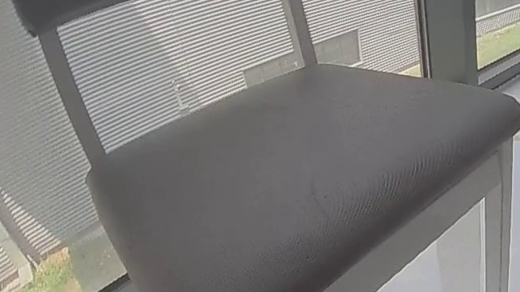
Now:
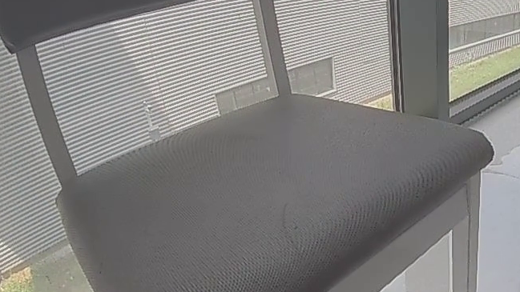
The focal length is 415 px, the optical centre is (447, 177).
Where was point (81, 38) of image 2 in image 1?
[103, 18]
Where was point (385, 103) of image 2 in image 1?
[414, 72]
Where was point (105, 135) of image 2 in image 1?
[132, 113]
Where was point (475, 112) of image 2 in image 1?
[505, 78]
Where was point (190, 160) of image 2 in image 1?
[217, 134]
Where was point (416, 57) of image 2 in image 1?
[442, 25]
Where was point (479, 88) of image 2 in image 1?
[507, 55]
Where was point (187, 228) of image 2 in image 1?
[215, 201]
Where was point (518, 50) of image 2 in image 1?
out of view
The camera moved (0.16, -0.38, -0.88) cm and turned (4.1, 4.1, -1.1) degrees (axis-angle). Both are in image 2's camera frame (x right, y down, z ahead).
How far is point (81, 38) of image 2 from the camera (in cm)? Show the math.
Match in image 1: (103, 18)
Lens distortion: too large to triangulate
Depth ≈ 57.5 cm
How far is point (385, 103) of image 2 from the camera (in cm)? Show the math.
Match in image 1: (414, 72)
Lens distortion: small
Corrected for the turn = (414, 72) rotated by (-4.1, -4.1, 1.1) degrees = (386, 101)
Parallax in y = 101 - 103 = -2 px, too small to triangulate
Depth ≈ 136.5 cm
